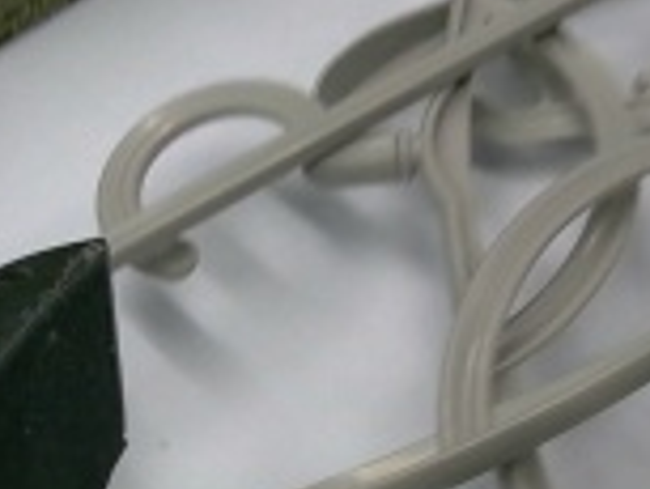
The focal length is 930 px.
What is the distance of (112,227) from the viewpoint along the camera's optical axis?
0.793 feet

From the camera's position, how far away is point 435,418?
0.681ft

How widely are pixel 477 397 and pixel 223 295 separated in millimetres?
85

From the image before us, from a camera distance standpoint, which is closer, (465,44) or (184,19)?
(465,44)

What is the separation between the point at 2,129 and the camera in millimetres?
315

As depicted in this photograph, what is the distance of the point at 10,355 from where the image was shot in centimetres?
7.9

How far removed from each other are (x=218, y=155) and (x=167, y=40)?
6.6 centimetres

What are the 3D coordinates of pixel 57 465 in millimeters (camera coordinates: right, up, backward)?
(-24, -20, -87)

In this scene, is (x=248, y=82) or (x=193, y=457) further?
(x=248, y=82)

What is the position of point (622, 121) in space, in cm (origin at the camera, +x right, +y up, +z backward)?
(7.6, 3.1, -23.0)

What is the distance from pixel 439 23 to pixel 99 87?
119 mm

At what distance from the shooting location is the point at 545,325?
203 millimetres

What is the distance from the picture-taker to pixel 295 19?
0.32 m

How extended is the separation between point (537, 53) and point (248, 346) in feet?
0.37

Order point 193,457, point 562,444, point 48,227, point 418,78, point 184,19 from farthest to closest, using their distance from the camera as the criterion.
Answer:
1. point 184,19
2. point 48,227
3. point 418,78
4. point 193,457
5. point 562,444

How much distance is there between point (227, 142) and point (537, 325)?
0.398 feet

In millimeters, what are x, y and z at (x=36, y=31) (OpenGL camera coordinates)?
(-105, 78, -347)

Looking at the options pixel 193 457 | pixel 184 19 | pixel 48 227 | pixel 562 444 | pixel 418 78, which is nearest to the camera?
pixel 562 444

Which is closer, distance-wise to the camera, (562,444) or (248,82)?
(562,444)

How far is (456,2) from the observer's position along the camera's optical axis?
27.1 centimetres

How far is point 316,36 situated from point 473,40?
0.07m

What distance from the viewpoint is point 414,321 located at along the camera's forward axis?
8.89 inches

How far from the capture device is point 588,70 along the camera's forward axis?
242 millimetres
